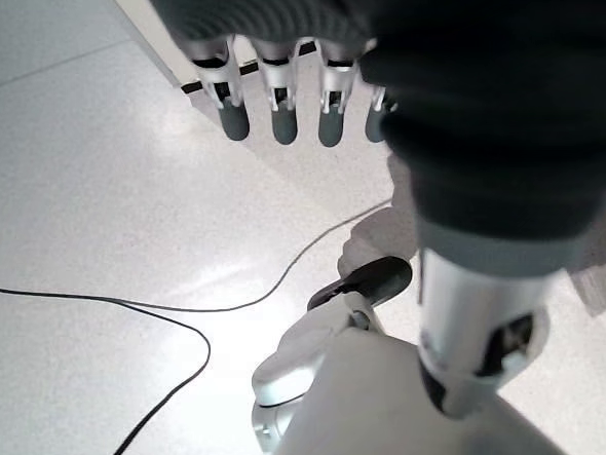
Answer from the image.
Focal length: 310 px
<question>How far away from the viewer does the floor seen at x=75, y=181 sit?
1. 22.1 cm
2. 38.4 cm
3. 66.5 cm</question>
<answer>3. 66.5 cm</answer>
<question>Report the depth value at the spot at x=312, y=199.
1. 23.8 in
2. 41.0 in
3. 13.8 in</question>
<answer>1. 23.8 in</answer>
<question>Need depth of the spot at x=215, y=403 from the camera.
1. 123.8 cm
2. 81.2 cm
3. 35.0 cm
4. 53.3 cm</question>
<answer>4. 53.3 cm</answer>
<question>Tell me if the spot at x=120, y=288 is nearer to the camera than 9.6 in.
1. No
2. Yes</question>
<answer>1. No</answer>
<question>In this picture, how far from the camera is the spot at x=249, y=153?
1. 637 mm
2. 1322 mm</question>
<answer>1. 637 mm</answer>
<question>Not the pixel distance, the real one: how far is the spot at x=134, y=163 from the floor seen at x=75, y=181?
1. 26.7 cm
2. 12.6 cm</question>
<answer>2. 12.6 cm</answer>
